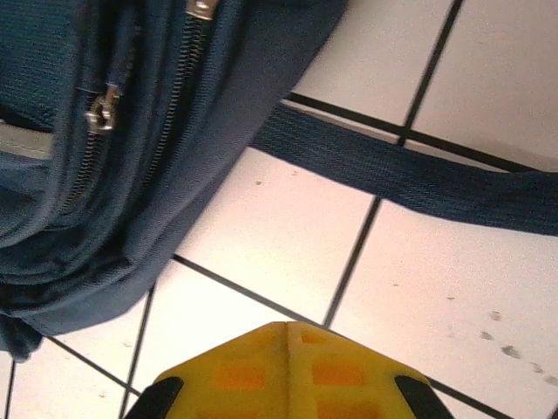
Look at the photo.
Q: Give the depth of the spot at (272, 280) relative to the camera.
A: Approx. 17.5 centimetres
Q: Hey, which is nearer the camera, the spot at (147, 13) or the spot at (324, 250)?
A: The spot at (147, 13)
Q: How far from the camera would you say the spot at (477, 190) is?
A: Approx. 13.7 centimetres
